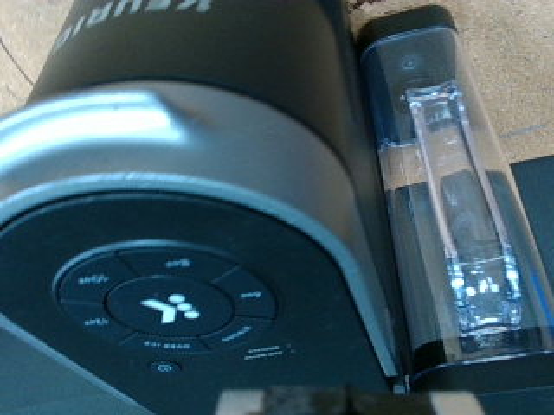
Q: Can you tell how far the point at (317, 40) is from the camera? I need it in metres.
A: It's about 0.191 metres away.
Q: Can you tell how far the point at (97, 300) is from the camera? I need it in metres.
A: It's about 0.160 metres away.
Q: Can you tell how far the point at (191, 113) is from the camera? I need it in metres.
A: It's about 0.131 metres away.
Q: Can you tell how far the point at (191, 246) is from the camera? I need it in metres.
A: It's about 0.140 metres away.
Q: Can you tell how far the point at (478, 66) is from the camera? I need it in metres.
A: It's about 0.465 metres away.
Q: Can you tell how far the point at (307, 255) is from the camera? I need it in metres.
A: It's about 0.145 metres away.
